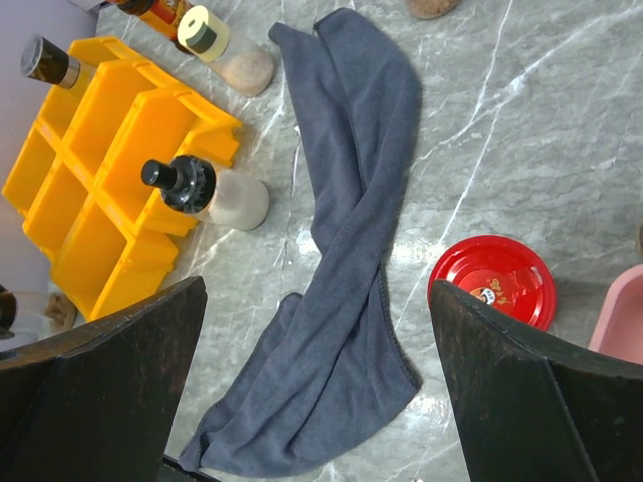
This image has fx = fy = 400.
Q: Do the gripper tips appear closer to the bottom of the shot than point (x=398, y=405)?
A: Nope
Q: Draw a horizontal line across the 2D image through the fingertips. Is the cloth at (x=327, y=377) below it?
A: Yep
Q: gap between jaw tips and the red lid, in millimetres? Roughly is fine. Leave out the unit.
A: 115
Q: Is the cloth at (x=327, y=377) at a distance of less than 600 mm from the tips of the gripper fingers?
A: Yep
